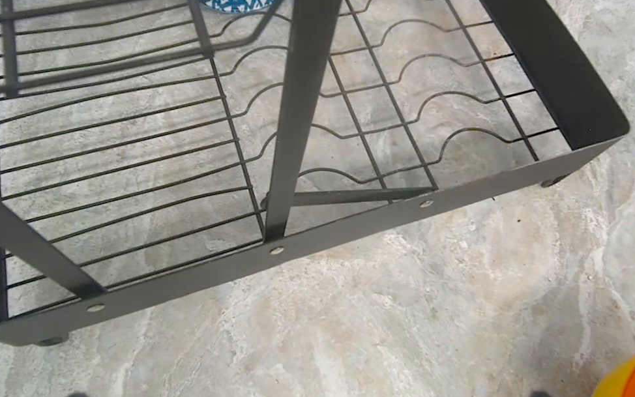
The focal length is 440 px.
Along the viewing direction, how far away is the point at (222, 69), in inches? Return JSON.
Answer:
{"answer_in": 13.7}
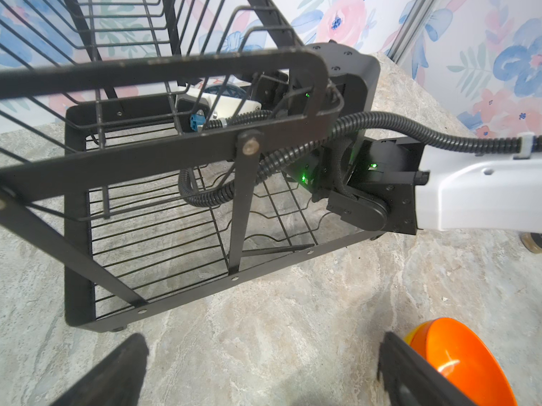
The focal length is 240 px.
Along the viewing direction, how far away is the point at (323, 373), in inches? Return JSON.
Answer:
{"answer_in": 11.2}
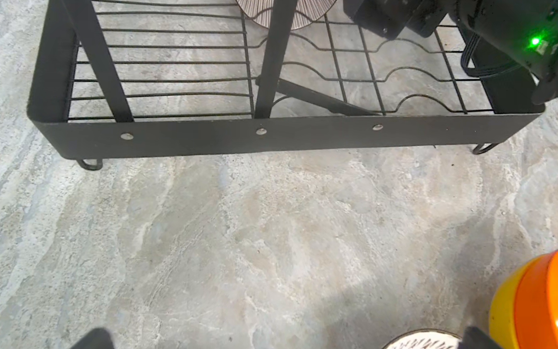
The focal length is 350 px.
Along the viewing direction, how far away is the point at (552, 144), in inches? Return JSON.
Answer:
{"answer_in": 15.1}
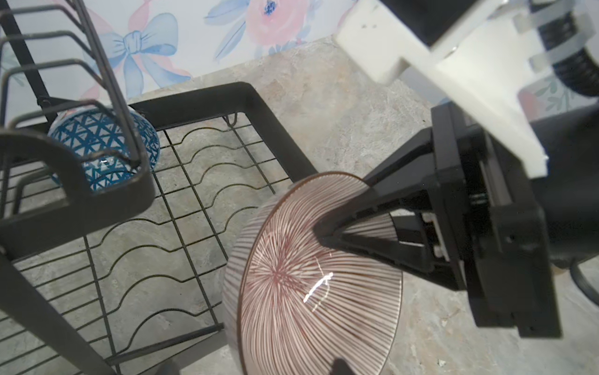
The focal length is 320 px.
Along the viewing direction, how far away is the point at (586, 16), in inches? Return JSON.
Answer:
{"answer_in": 4.6}
